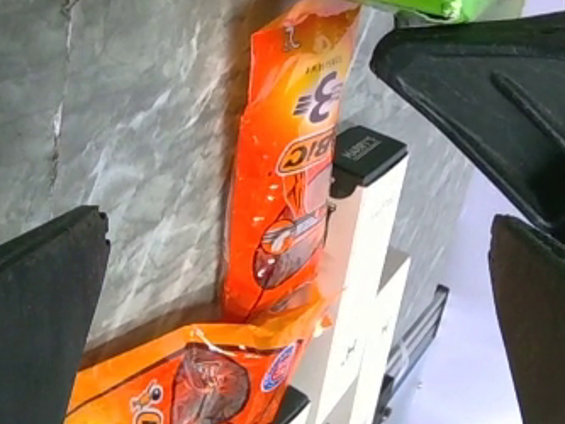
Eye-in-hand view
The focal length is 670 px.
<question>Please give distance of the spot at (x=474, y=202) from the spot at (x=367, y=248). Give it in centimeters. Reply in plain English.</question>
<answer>The 3D distance between the spot at (x=474, y=202) and the spot at (x=367, y=248) comes to 47.5 centimetres.</answer>
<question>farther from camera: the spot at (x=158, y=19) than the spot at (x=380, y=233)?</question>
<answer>no</answer>
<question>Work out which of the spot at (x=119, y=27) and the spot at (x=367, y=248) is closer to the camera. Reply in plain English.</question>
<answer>Between the spot at (x=367, y=248) and the spot at (x=119, y=27), the nearer to the camera turns out to be the spot at (x=119, y=27).</answer>
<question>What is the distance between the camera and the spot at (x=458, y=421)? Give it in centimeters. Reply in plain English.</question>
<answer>The depth of the spot at (x=458, y=421) is 90.2 centimetres.</answer>
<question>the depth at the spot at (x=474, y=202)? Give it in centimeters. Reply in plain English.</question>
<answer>The z-distance from the camera to the spot at (x=474, y=202) is 78.9 centimetres.</answer>
